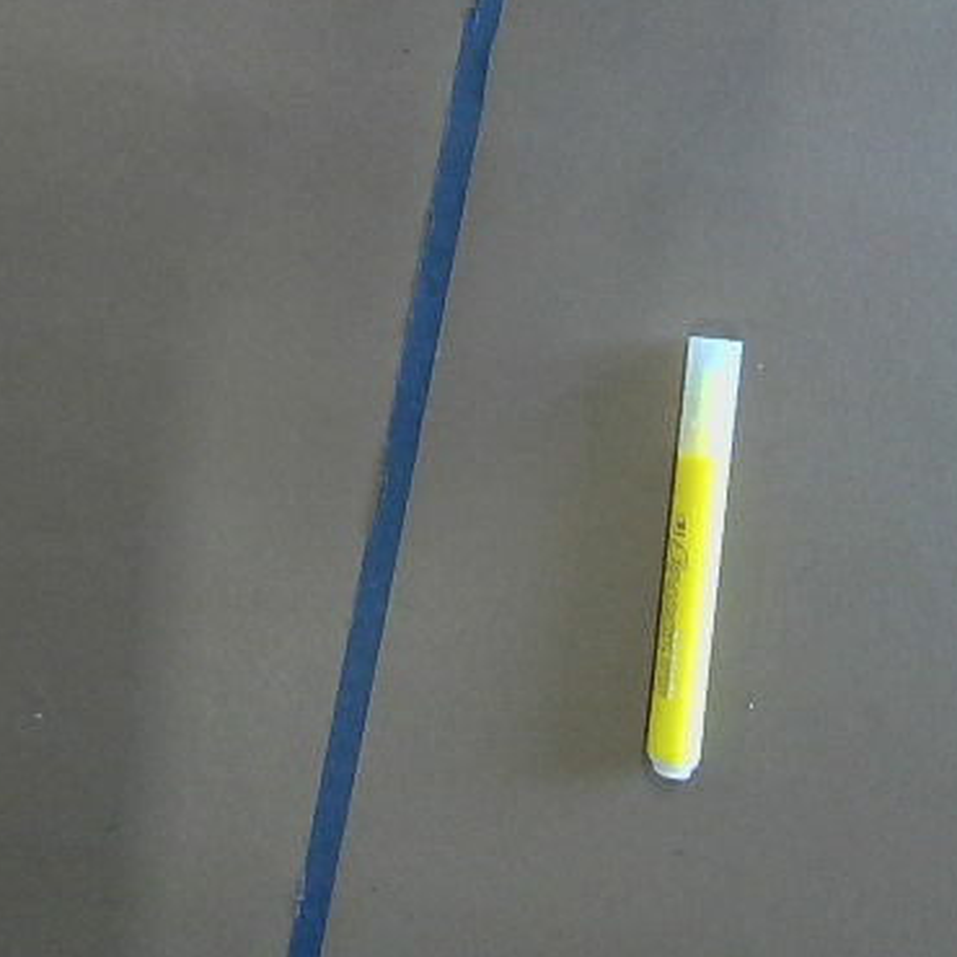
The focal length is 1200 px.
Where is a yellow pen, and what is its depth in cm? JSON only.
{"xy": [715, 358], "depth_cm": 35.8}
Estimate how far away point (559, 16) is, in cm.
35.7
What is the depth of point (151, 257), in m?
0.36
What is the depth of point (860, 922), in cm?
37.2
